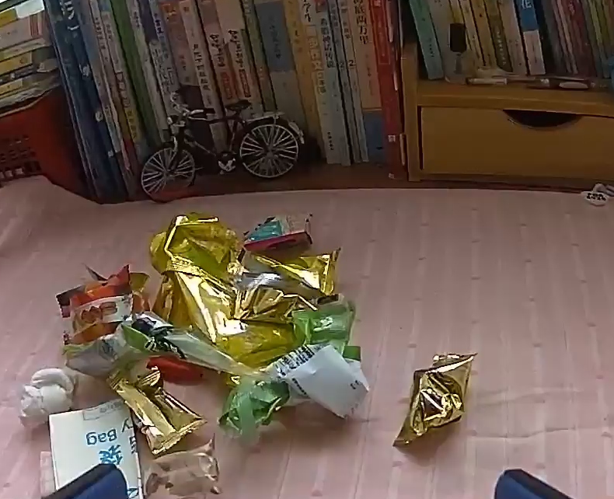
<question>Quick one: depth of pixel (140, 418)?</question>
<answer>approx. 34.9 centimetres</answer>
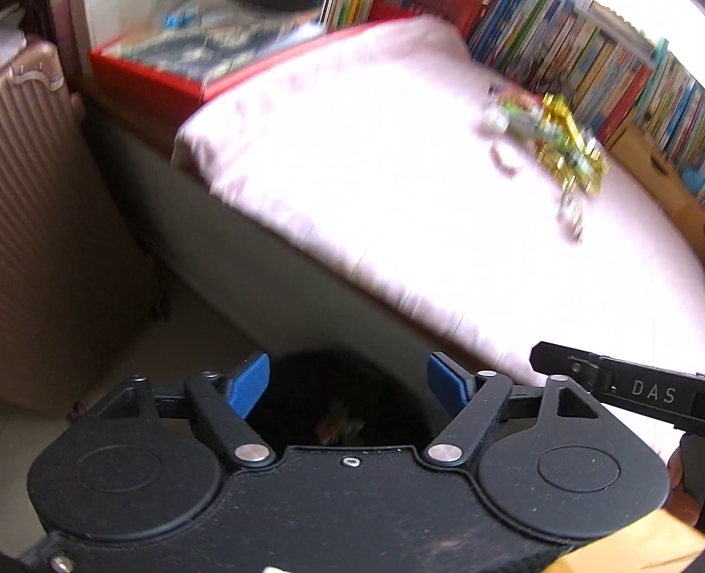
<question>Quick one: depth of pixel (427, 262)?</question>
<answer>approx. 25.0 centimetres</answer>
